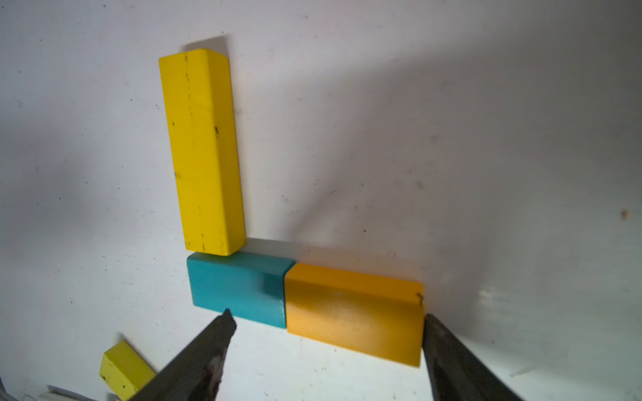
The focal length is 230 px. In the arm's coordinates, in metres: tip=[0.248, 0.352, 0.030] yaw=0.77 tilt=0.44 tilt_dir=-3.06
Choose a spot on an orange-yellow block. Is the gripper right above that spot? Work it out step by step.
Orange-yellow block: pixel (354, 312)
Going straight down, the gripper lands at: (326, 317)
Error right in the image ≈ 0.013 m
Error up in the image ≈ 0.006 m
Image right, in the arm's axes = (cos(yaw), sin(yaw)) = (cos(0.77), sin(0.77)) = (0.718, 0.696)
Image up, in the arm's axes = (-sin(yaw), cos(yaw)) = (-0.696, 0.718)
Move = error right × image right + error up × image up = 0.013 × (0.718, 0.696) + 0.006 × (-0.696, 0.718) = (0.005, 0.013) m
New position = tip + move = (0.248, 0.352) + (0.005, 0.013) = (0.253, 0.365) m
Length of the move = √(0.005² + 0.013²) = 0.014 m
Lined up (within 0.02 m)? 0.014 < 0.02, so yes
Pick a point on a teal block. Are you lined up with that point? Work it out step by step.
Teal block: pixel (240, 288)
Going straight down, the gripper lands at: (326, 317)
Error right in the image ≈ -0.045 m
Error up in the image ≈ 0.005 m
Image right, in the arm's axes = (cos(yaw), sin(yaw)) = (cos(0.77), sin(0.77)) = (0.718, 0.696)
Image up, in the arm's axes = (-sin(yaw), cos(yaw)) = (-0.696, 0.718)
Move = error right × image right + error up × image up = -0.045 × (0.718, 0.696) + 0.005 × (-0.696, 0.718) = (-0.036, -0.028) m
New position = tip + move = (0.248, 0.352) + (-0.036, -0.028) = (0.212, 0.324) m
Length of the move = √((-0.036)² + (-0.028)²) = 0.046 m
Lined up (within 0.02 m)? 0.046 ≥ 0.02, so no
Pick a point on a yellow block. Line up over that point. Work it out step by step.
Yellow block: pixel (203, 152)
Going straight down, the gripper lands at: (326, 317)
Error right in the image ≈ -0.060 m
Error up in the image ≈ 0.068 m
Image right, in the arm's axes = (cos(yaw), sin(yaw)) = (cos(0.77), sin(0.77)) = (0.718, 0.696)
Image up, in the arm's axes = (-sin(yaw), cos(yaw)) = (-0.696, 0.718)
Move = error right × image right + error up × image up = -0.060 × (0.718, 0.696) + 0.068 × (-0.696, 0.718) = (-0.090, 0.007) m
New position = tip + move = (0.248, 0.352) + (-0.090, 0.007) = (0.158, 0.359) m
Length of the move = √((-0.090)² + 0.007²) = 0.090 m
Lined up before moving (within 0.02 m)? 0.090 ≥ 0.02, so no
